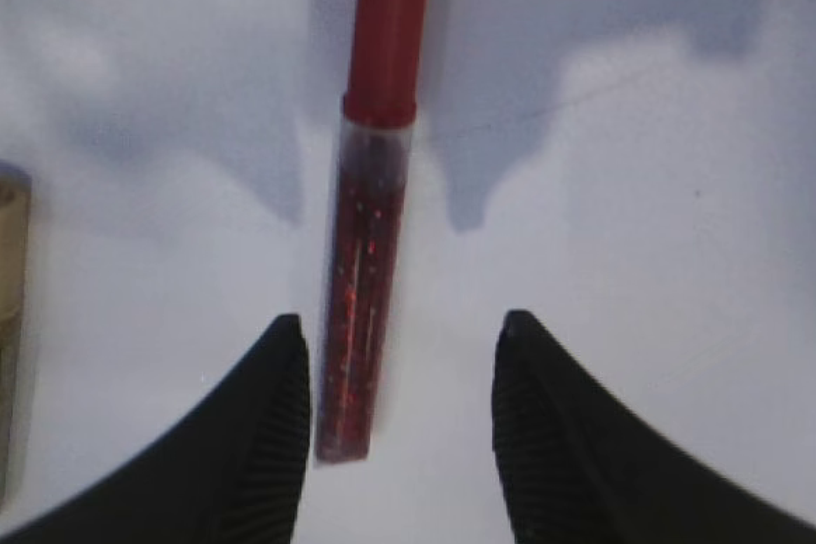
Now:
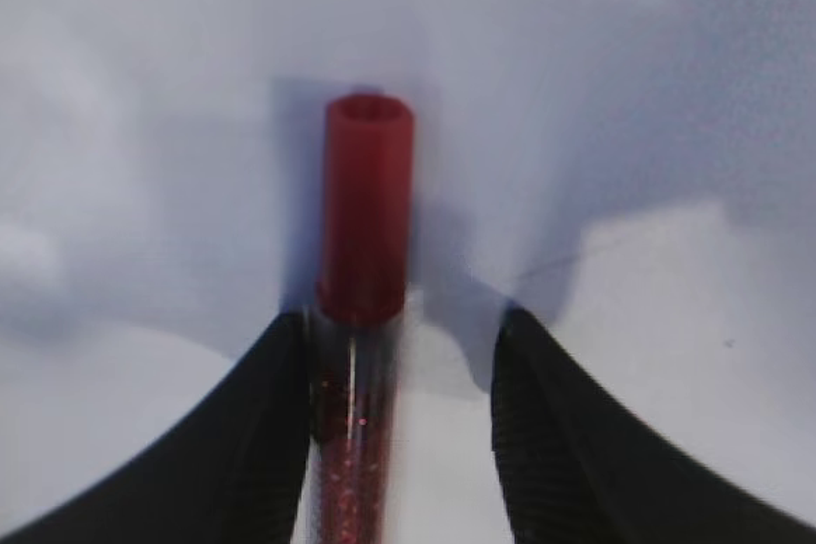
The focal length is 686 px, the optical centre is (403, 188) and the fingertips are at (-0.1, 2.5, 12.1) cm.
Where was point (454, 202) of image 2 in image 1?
[464, 42]
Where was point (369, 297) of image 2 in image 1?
[385, 104]
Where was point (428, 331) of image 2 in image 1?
[432, 168]
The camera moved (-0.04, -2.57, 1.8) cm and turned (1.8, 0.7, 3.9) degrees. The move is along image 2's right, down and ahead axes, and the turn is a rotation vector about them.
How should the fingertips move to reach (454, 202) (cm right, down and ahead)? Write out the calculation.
Same point in image 1: (464, 42)
Lens distortion: small
Corrected for the turn = (464, 42) rotated by (-1.8, -0.7, -3.9) degrees = (446, 61)
Parallax in y = 61 - 202 = -141 px
Pixels from centre = 61 - 188 = -127 px
Depth = (focal length * move down - pixels from centre * move ahead) / parallax = (686 * (-2.57) - (-127) * 1.8) / (-141) = (-1763.02 - (-228.6)) / (-141) = -1534.42 / (-141) = 10.9 cm
Right of the camera = (x - centre x) * depth / focal length = (454 - 403) * 10.9 / 686 = 0.8 cm
Down from the camera = (y - centre y) * depth / focal length = (202 - 188) * 10.9 / 686 = 0.2 cm
From the fingertips = (right, down, depth) - fingertips = (0.8, 0.2, 10.9) - (-0.1, 2.5, 12.1) = (0.9, -2.3, -1.2) cm
Would the fingertips close on that exact spot? no
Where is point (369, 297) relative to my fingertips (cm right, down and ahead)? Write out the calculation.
Same point in image 1: (385, 104)
Lens distortion: small
Corrected for the turn = (385, 104) rotated by (-1.8, -0.7, -3.9) degrees = (372, 127)
Parallax in y = 127 - 297 = -170 px
Pixels from centre = 127 - 188 = -61 px
Depth = (focal length * move down - pixels from centre * move ahead) / parallax = (686 * (-2.57) - (-61) * 1.8) / (-170) = (-1763.02 - (-109.8)) / (-170) = -1653.22 / (-170) = 9.7 cm
Right of the camera = (x - centre x) * depth / focal length = (369 - 403) * 9.7 / 686 = -0.5 cm
Down from the camera = (y - centre y) * depth / focal length = (297 - 188) * 9.7 / 686 = 1.5 cm
From the fingertips = (right, down, depth) - fingertips = (-0.5, 1.5, 9.7) - (-0.1, 2.5, 12.1) = (-0.4, -1.0, -2.4) cm
Would the fingertips close on that exact spot? no
